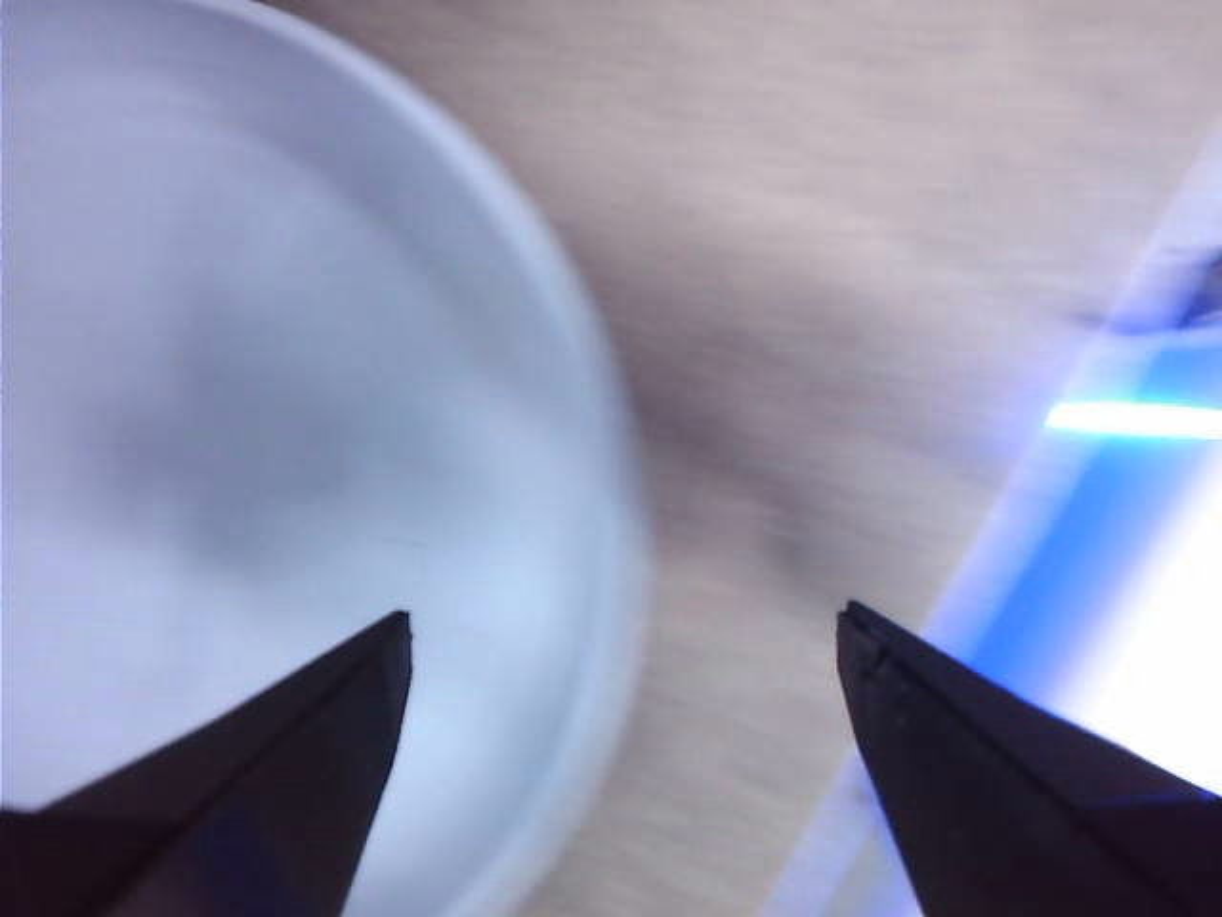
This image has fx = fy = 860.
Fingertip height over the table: 48 mm
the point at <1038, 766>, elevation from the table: 95 mm
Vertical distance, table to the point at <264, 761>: 100 mm
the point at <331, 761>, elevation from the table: 87 mm
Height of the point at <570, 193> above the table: 0 mm
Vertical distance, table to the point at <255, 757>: 100 mm
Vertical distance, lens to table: 164 mm
